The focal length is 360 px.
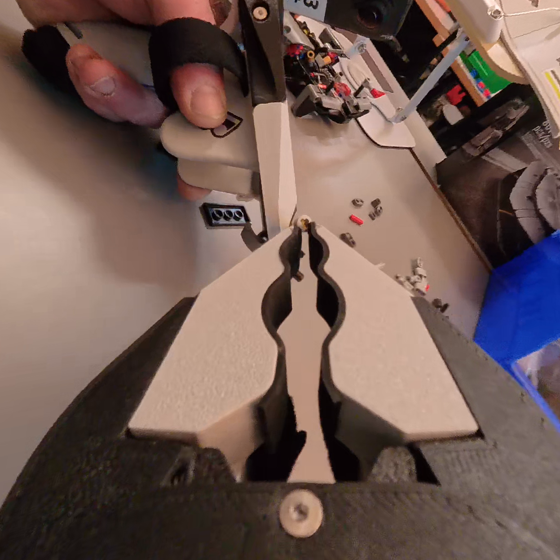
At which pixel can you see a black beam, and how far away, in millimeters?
(224, 215), 238 millimeters

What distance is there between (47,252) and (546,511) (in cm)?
18.6

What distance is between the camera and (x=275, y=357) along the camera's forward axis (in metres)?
0.079

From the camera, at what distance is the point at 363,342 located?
8.1cm

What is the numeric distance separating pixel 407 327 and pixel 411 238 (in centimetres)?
34.2

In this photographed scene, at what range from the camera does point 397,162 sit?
48.5cm

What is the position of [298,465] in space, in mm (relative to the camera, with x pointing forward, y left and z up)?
(194, -11, -96)

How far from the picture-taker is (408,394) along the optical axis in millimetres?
70

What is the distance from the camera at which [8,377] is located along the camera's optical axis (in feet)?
0.460

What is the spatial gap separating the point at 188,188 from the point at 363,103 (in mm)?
287

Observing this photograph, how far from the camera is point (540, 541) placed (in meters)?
0.049

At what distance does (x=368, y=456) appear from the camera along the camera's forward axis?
73 millimetres

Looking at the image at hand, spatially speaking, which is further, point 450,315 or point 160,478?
point 450,315

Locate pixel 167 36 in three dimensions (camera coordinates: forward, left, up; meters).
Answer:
(0.149, 0.046, 0.102)

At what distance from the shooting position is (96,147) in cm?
20.3

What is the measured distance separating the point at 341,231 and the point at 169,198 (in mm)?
157
